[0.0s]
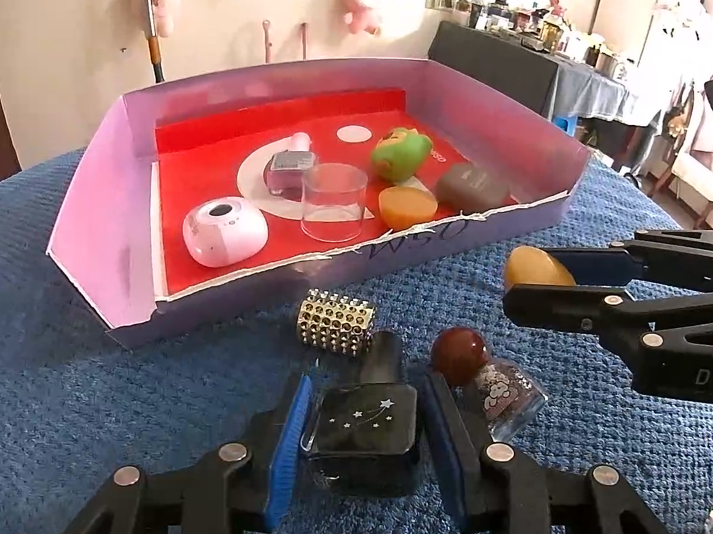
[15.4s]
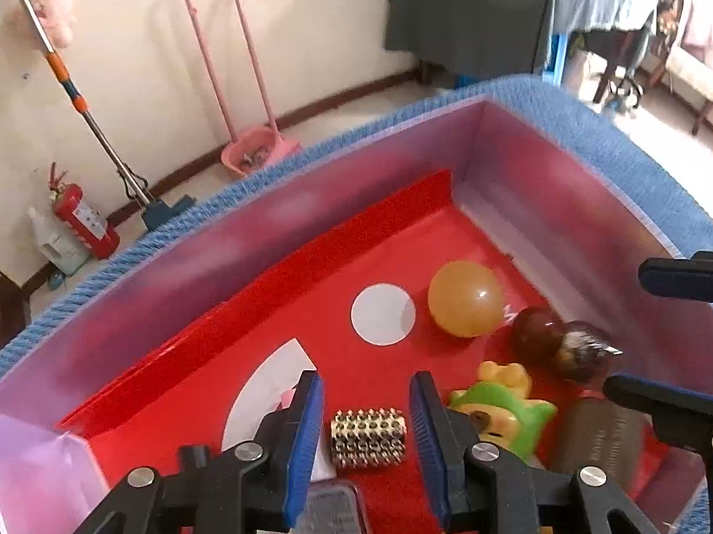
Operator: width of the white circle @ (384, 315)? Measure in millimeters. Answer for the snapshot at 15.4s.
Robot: 32
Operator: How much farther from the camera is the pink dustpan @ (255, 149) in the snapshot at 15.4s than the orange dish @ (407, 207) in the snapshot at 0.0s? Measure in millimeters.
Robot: 981
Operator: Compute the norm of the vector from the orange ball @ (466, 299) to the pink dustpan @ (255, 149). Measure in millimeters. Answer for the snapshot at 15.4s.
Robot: 1235
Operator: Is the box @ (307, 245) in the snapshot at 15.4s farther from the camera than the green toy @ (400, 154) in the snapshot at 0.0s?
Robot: No
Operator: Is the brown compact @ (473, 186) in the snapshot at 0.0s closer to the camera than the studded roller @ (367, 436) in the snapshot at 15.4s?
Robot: No
